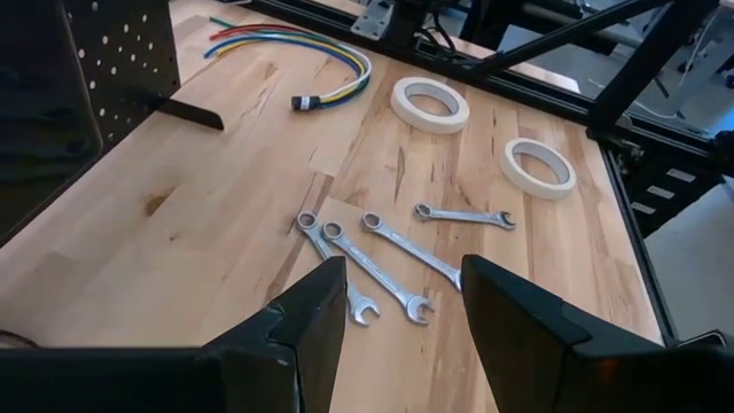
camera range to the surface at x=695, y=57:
307 centimeters.
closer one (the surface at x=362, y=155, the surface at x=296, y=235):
The surface at x=296, y=235.
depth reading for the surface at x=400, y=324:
31 centimeters.
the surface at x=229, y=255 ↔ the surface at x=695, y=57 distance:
416 centimeters.
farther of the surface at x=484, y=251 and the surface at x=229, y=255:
The surface at x=484, y=251.
